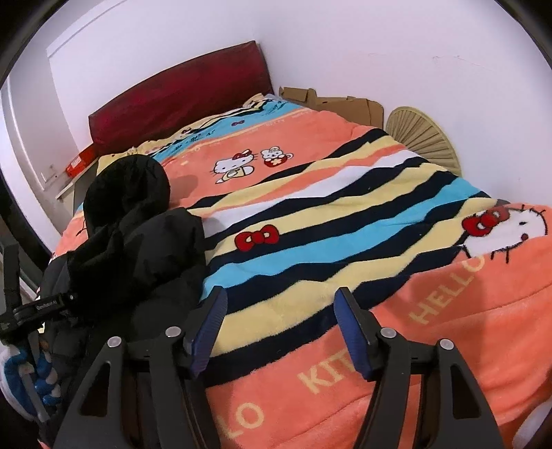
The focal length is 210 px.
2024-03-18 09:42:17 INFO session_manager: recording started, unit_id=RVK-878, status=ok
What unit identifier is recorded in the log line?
RVK-878
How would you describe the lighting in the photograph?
The scene is brightly and fairly evenly lit.
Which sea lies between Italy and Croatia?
The Adriatic Sea lies between Italy and Croatia.
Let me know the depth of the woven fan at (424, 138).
Roughly 40 cm from the viewpoint.
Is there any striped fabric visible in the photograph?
Yes, there is.
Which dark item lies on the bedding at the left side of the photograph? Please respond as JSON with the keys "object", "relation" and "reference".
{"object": "black garment", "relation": "on", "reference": "bedding"}
